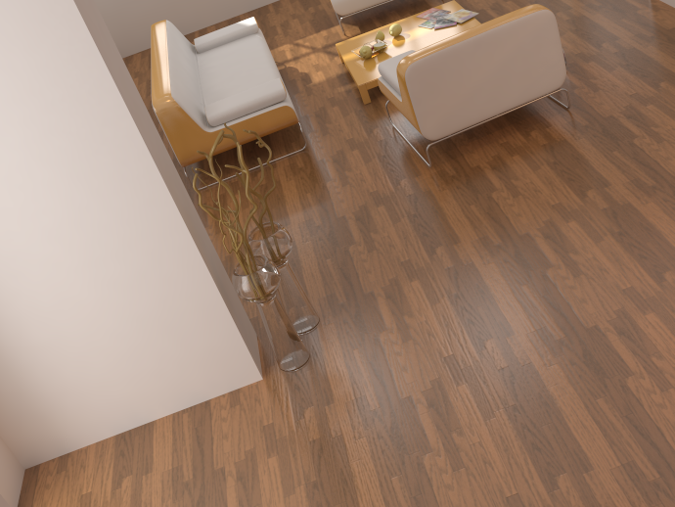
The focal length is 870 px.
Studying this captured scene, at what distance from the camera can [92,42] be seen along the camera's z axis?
305cm

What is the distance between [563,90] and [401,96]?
93cm

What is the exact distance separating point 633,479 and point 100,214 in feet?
7.05

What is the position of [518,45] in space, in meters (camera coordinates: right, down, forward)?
(0.99, -1.14, 4.70)

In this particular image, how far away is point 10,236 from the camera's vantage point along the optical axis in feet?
11.0

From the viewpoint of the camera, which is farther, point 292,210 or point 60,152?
point 292,210

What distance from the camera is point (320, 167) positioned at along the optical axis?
17.9 feet

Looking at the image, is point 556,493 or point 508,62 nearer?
point 556,493

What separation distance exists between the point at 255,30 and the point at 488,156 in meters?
2.89

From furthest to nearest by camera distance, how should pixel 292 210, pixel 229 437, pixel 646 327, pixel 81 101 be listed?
pixel 292 210 → pixel 229 437 → pixel 646 327 → pixel 81 101

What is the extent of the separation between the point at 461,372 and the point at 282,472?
0.81m

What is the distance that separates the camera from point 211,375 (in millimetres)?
3821

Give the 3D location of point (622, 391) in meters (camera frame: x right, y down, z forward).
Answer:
(1.04, 0.50, 3.12)

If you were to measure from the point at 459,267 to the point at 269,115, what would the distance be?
2.03 meters

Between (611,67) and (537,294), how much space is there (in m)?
2.21

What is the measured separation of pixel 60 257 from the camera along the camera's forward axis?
3.43m

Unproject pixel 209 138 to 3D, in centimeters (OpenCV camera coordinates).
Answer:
(-81, -73, 557)

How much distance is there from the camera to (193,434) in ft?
12.2

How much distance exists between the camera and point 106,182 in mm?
3307

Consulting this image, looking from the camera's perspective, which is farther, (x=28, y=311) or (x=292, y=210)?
(x=292, y=210)

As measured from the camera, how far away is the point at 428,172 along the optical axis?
4939 mm

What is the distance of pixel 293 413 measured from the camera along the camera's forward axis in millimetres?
3621

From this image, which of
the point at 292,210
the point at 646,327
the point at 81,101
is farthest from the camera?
the point at 292,210
